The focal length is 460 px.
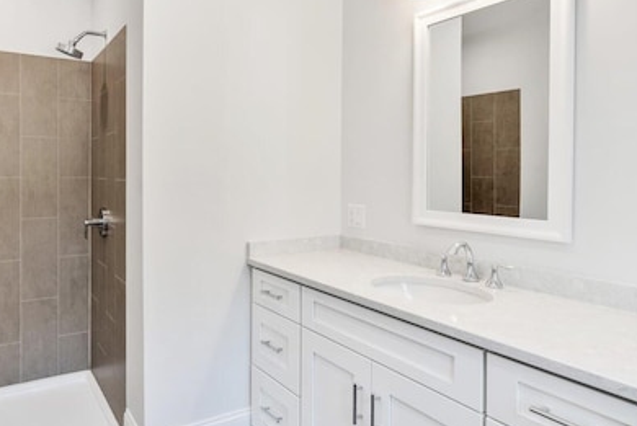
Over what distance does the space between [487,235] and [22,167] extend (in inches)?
95.7

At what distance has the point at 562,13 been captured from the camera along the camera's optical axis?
1540 mm

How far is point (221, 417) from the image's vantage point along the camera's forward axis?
6.82 feet

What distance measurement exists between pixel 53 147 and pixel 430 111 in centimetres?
211

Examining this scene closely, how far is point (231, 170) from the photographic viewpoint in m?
2.02

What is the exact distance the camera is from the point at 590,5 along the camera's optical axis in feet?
4.93

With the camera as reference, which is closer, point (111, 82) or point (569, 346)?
point (569, 346)

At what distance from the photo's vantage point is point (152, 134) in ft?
5.89

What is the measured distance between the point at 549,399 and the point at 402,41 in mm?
1505

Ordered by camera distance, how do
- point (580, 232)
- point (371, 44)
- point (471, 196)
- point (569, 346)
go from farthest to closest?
point (371, 44) > point (471, 196) > point (580, 232) > point (569, 346)

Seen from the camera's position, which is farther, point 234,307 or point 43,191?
point 43,191

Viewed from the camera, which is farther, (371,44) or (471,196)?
(371,44)

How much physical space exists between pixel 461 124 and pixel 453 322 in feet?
2.95

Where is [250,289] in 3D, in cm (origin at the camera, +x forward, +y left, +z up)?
(214, 32, -35)

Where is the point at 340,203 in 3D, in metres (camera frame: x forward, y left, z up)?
(2.41, -0.10, 0.06)

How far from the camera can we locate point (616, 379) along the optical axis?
3.27 ft

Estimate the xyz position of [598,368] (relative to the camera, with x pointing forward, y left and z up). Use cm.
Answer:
(104, -55, -31)

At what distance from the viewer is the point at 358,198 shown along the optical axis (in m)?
2.32

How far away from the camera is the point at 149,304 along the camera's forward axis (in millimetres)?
1845

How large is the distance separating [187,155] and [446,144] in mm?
1067

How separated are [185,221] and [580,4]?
1580 millimetres

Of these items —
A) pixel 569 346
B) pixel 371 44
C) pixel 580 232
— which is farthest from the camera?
pixel 371 44

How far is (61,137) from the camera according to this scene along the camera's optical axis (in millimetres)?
2567
